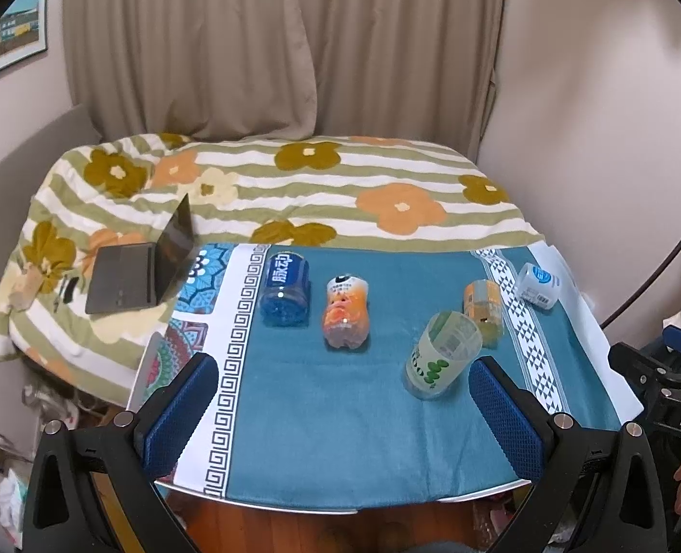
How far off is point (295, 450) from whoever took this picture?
Somewhere near 29.3 centimeters.

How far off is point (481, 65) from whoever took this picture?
Somewhere near 110.4 centimeters.

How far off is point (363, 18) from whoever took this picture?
Somewhere near 96.3 centimeters.

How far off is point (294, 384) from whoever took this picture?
Somewhere near 34.9 centimeters.

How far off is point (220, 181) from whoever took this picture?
Somewhere near 101.3 centimeters.

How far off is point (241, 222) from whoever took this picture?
Somewhere near 86.3 centimeters.

